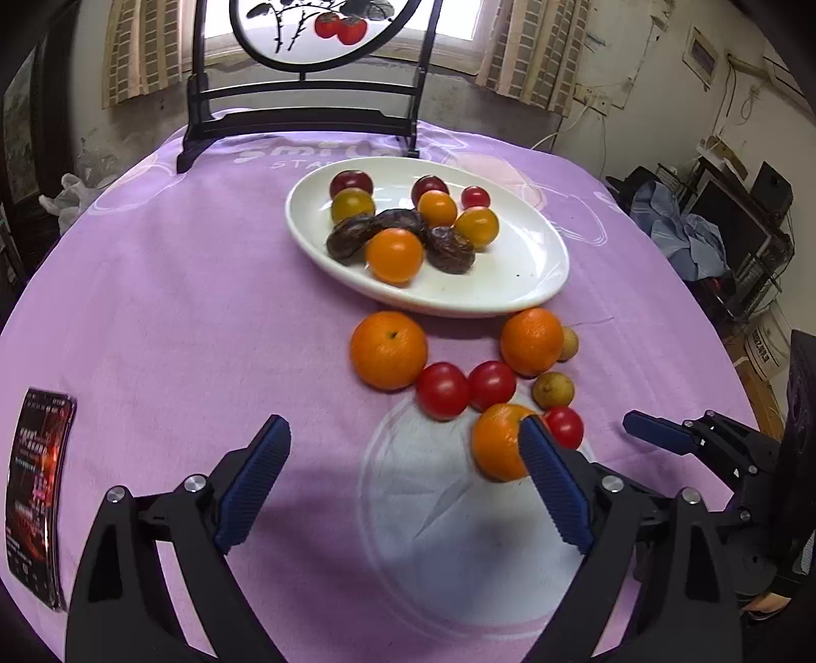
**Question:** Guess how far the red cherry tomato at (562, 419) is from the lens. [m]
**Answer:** roughly 0.159 m

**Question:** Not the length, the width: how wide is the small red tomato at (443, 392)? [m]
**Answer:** roughly 0.028 m

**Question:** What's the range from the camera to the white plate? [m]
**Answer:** roughly 0.268 m

